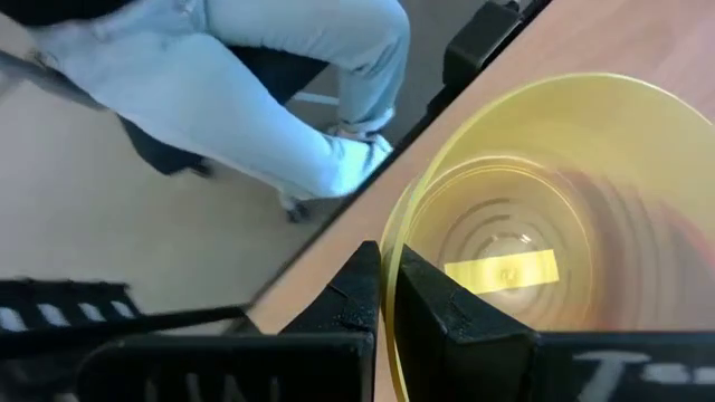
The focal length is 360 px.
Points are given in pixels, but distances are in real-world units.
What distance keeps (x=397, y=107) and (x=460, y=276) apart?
95.6 centimetres

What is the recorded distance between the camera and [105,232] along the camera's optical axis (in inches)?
43.74

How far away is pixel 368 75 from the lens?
67.4 cm

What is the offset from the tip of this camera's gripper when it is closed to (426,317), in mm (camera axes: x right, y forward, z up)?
(3, -40, -4)

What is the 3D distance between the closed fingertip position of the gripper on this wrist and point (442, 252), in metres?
0.039

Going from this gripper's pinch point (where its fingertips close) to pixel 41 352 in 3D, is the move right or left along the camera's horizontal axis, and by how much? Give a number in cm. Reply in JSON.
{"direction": "left", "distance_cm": 27.4}

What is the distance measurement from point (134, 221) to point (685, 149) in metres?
1.266

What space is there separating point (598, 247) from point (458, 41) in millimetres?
147

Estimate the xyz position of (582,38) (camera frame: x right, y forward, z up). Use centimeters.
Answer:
(13.1, 20.7, 9.4)

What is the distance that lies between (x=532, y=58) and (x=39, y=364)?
429 millimetres

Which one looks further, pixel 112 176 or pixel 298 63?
pixel 112 176

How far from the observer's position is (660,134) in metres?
0.115

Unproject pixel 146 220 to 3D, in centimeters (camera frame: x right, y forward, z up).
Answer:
(-63.5, 110.1, -5.9)

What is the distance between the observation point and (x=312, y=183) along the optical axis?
623mm

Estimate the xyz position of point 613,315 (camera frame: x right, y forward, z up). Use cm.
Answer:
(9.9, 13.8, -4.4)

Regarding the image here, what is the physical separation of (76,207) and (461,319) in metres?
1.417

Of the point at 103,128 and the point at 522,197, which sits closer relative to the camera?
the point at 522,197

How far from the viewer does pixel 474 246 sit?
14.2cm

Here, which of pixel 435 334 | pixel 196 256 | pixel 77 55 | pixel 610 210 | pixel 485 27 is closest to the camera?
pixel 435 334

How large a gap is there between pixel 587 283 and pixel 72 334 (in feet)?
1.334

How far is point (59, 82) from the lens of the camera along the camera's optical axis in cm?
61.5

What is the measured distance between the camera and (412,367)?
0.259ft

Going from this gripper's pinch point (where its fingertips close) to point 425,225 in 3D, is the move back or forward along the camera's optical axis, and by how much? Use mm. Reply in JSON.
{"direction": "forward", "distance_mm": 29}

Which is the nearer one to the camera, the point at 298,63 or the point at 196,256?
the point at 298,63

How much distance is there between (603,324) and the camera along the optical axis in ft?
0.454

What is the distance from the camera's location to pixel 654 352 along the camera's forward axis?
3.5 cm

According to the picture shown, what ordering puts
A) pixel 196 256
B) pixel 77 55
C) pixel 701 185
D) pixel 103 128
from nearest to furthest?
pixel 701 185
pixel 77 55
pixel 196 256
pixel 103 128
